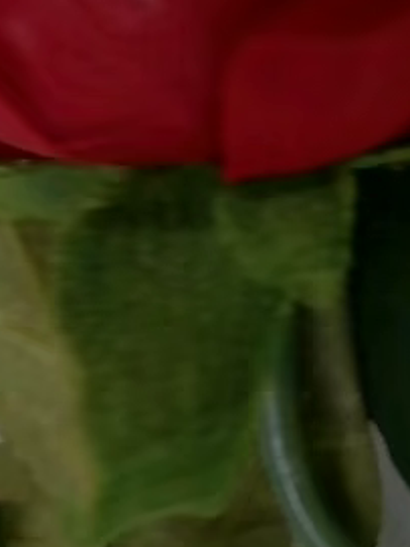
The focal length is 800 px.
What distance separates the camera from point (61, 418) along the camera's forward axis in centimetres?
9.7

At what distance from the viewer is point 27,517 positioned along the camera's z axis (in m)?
0.10

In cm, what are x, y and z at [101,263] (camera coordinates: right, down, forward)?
(-0.7, -0.1, 5.7)

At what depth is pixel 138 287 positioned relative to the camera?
0.06 m

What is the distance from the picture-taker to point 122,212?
0.06m

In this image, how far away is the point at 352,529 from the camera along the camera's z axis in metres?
0.09

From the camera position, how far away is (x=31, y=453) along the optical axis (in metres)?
0.10

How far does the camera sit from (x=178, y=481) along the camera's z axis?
0.05 meters

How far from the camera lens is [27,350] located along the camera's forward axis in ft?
0.32

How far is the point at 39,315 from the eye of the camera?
9.7cm

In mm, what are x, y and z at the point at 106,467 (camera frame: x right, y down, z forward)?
(-6, 12, 49)
